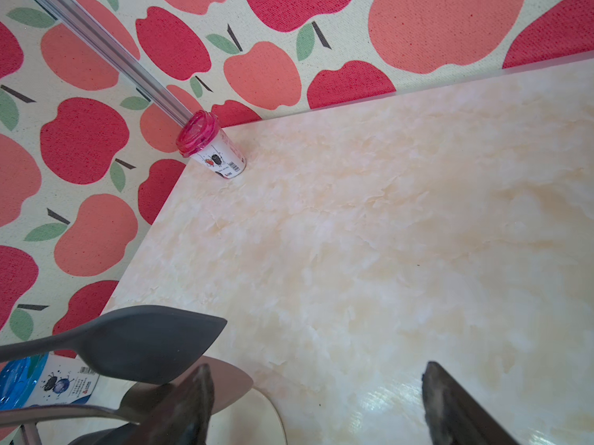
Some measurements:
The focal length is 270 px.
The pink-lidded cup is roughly 7.4 cm across.
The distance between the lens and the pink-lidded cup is 47.0 cm.
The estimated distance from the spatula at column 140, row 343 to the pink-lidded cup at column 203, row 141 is 36.8 cm.
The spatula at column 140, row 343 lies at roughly 18.2 cm from the camera.
